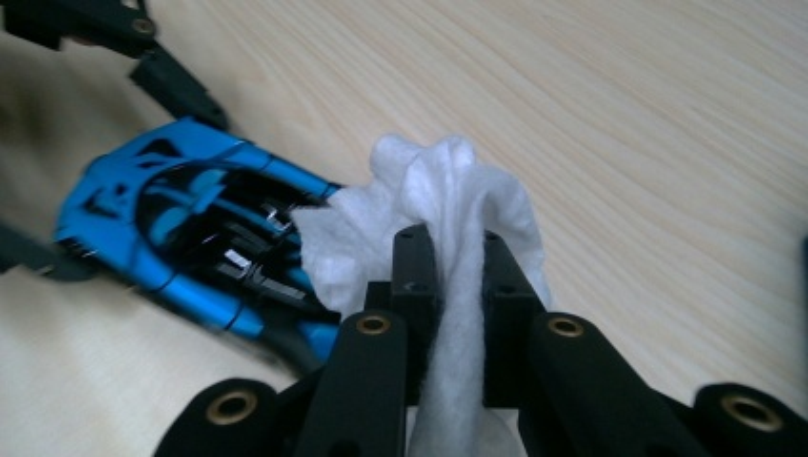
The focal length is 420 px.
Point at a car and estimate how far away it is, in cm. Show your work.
Position in the image: (176, 216)
Opposite edges: (178, 313), (259, 149)
Apparent span = sqrt((259 - 178)^2 + (313 - 149)^2) = 183 px
Real span: about 6.4 cm
Depth = focal length * real span / apparent span = 420 * 6.4 / 183 = 14.7 cm
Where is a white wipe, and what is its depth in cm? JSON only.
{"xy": [452, 195], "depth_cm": 10.3}
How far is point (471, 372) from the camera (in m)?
0.075
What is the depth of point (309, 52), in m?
0.220
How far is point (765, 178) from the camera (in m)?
0.202
